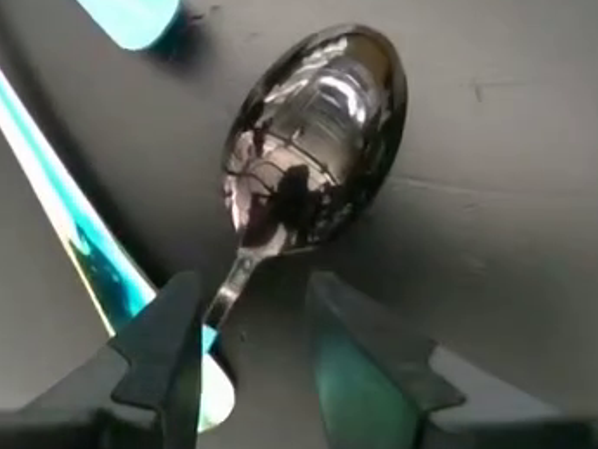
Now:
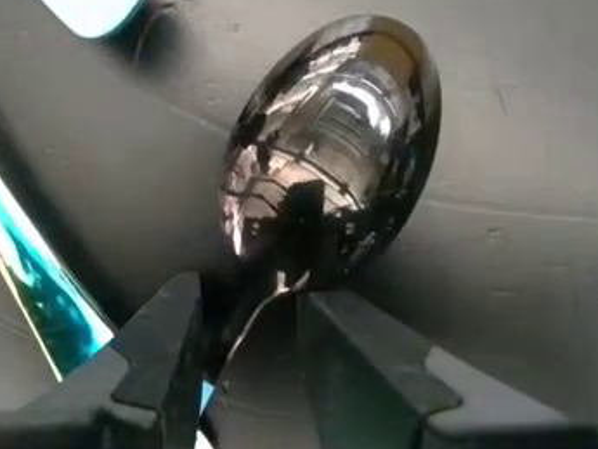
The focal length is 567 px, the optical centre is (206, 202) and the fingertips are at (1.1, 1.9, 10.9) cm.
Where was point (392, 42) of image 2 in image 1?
[371, 43]
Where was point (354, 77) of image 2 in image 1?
[339, 72]
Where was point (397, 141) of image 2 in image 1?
[370, 128]
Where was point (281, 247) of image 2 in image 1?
[275, 217]
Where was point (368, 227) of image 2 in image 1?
[344, 200]
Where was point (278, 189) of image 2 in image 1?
[274, 169]
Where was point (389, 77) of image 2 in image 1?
[367, 72]
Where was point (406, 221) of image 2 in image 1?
[376, 194]
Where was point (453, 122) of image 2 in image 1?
[430, 110]
